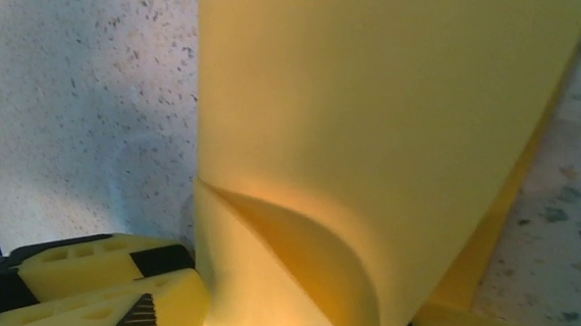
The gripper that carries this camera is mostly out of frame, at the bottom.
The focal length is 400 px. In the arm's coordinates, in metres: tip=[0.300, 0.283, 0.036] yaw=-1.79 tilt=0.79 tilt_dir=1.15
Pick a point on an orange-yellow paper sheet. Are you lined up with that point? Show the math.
Orange-yellow paper sheet: at (384, 56)
Going straight down, the gripper lands at: (308, 281)
Error right in the image ≈ 0.014 m
Error up in the image ≈ 0.057 m
Image right, in the arm's axes = (cos(yaw), sin(yaw)) = (cos(-1.79), sin(-1.79)) = (-0.217, -0.976)
Image up, in the arm's axes = (-sin(yaw), cos(yaw)) = (0.976, -0.217)
Move = error right · image right + error up · image up = 0.014 · (-0.217, -0.976) + 0.057 · (0.976, -0.217) = (0.053, -0.026) m
New position = tip + move = (0.300, 0.283) + (0.053, -0.026) = (0.353, 0.257) m
Length of the move = √(0.053² + (-0.026)²) = 0.059 m
Lined up (within 0.02 m)? 0.059 ≥ 0.02, so no
